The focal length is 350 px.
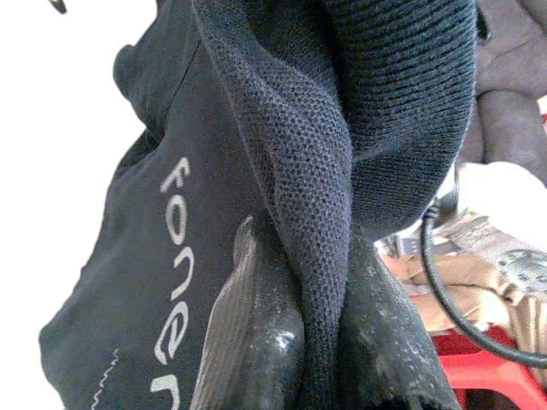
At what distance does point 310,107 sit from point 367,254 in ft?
0.099

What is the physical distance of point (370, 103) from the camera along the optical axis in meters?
0.073

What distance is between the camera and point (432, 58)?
6.6cm

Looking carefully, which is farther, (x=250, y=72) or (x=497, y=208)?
(x=497, y=208)

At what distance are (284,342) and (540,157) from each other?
1.191 meters

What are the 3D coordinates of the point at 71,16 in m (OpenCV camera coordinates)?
(-0.545, -0.500, 0.910)

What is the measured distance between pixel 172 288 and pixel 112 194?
141 mm

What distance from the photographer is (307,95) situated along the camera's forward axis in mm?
64

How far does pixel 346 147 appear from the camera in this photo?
0.065 m

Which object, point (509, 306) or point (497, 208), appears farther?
point (509, 306)

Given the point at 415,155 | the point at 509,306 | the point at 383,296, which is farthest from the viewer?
the point at 509,306

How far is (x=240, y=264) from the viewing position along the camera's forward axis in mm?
67

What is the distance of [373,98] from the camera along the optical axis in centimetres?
7.2

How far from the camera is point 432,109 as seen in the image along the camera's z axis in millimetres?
74

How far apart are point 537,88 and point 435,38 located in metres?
1.236

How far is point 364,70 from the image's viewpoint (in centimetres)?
6.9

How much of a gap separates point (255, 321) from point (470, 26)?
66mm

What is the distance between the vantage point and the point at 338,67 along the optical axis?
7.3cm

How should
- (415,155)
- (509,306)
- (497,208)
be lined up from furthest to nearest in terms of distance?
(509,306) → (497,208) → (415,155)

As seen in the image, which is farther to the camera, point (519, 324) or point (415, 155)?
point (519, 324)

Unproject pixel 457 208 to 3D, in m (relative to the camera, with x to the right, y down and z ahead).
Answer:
(0.127, 0.004, 0.236)

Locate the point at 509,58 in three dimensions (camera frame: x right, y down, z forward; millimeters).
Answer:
(689, -426, 995)
